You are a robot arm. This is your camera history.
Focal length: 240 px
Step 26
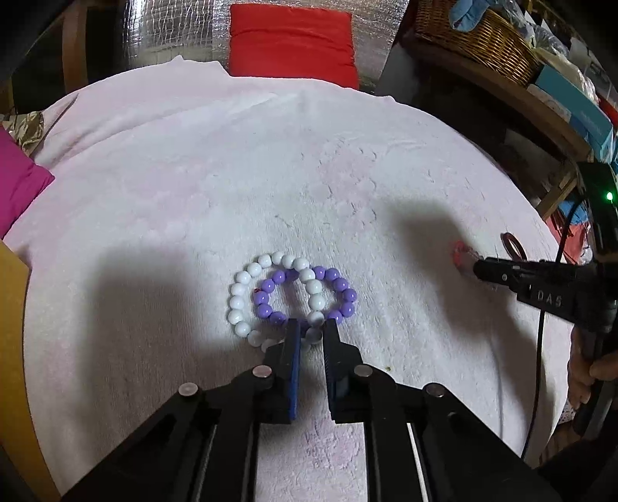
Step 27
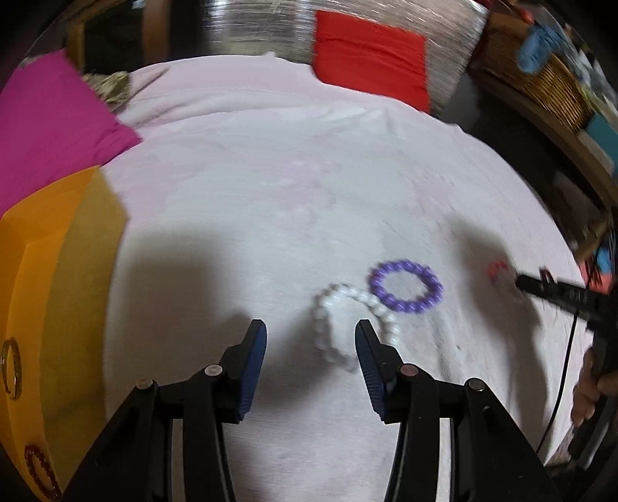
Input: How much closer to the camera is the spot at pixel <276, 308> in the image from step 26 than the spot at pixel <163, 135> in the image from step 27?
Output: 14.2 centimeters
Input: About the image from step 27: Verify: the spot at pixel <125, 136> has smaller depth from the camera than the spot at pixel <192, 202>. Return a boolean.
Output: false
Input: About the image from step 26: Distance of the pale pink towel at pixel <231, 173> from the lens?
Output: 19.6 centimeters
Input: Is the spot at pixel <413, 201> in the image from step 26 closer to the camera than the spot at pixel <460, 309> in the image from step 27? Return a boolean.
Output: false
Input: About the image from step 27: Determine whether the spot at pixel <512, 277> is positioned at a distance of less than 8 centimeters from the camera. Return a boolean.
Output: false
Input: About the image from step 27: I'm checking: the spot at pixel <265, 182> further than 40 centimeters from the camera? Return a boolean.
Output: false
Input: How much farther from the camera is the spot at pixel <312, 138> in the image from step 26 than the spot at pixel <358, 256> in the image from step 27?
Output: 6.5 centimeters
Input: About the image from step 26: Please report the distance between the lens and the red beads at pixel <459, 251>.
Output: 18.6 centimeters
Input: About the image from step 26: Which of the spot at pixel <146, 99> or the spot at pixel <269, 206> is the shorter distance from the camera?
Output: the spot at pixel <269, 206>
